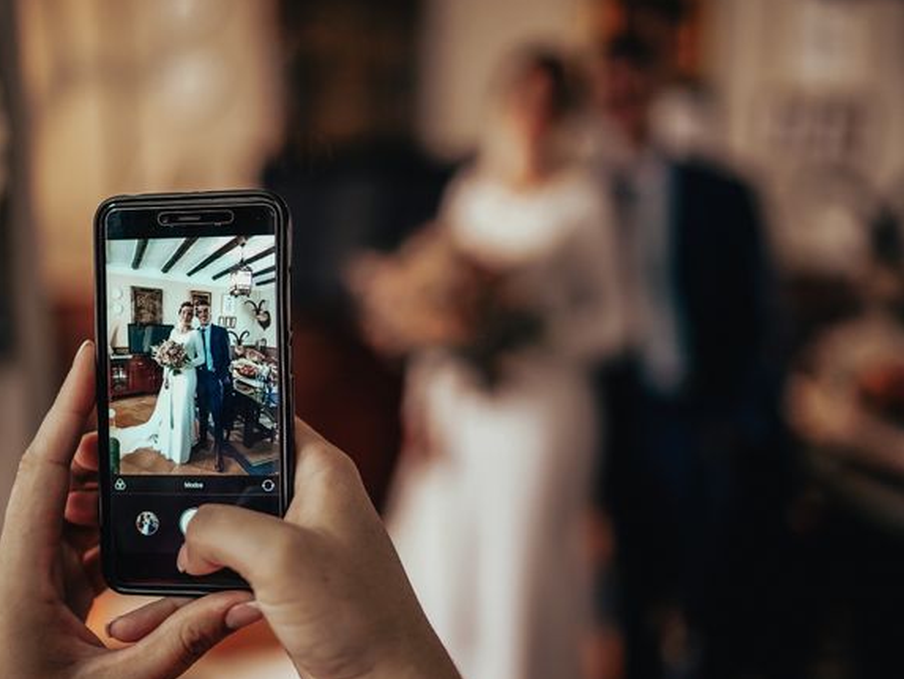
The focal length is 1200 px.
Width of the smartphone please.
2.8 in.
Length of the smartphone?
5.8 in.
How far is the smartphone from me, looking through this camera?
17.1 in.
